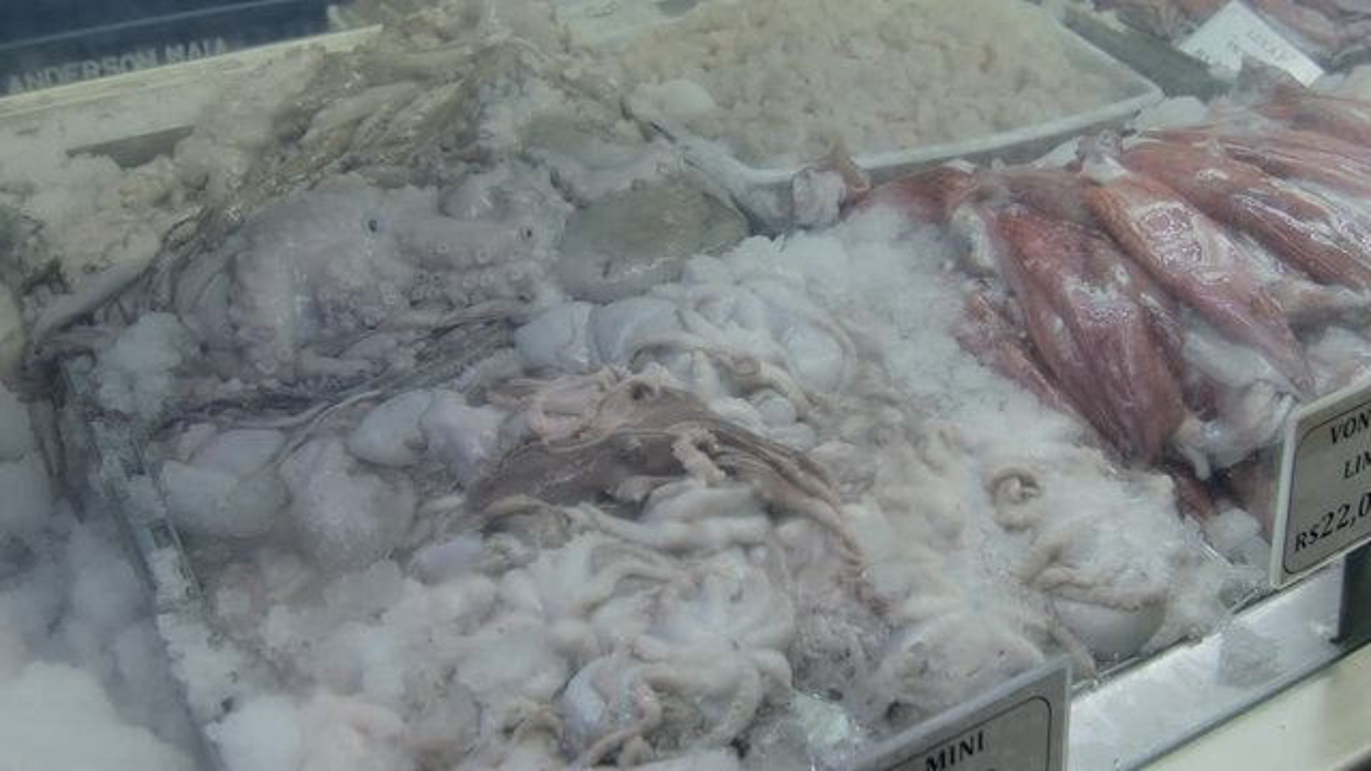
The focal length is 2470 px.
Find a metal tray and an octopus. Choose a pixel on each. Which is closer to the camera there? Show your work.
Metal tray: pixel (894, 163), depth ≈ 192.0 cm
Octopus: pixel (363, 275), depth ≈ 165.8 cm
Depths: 165.8 < 192.0
Closer to the camera: octopus
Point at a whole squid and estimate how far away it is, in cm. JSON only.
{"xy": [1100, 326], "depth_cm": 173.2}
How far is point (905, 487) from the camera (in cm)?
159.5
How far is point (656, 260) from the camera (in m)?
1.74
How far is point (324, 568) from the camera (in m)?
1.51
